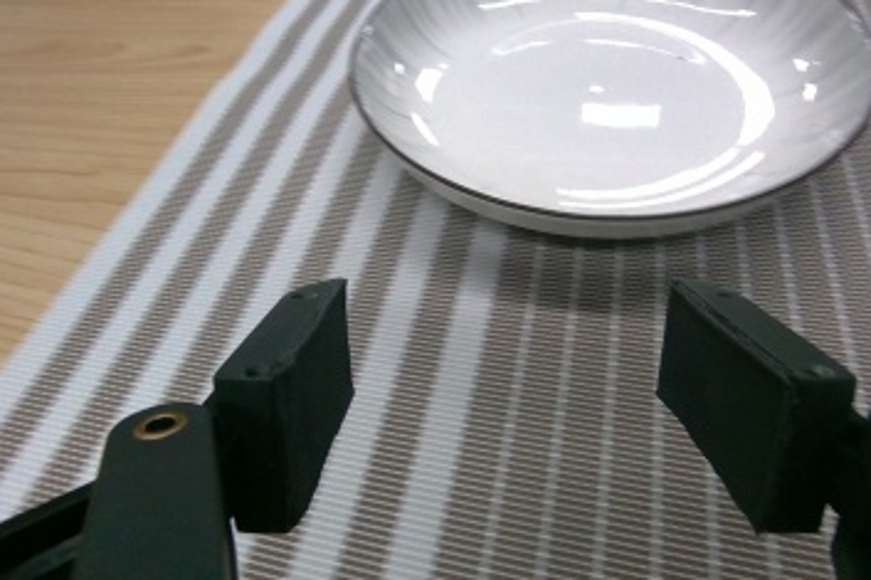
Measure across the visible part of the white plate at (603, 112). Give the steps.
Actual span ≈ 15.7 cm
Opposite edges: (363, 112), (869, 112)
Span in the image = 869 − 363 = 506 px
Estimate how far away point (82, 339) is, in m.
0.17
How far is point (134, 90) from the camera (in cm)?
26.1
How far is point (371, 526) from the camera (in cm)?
13.3
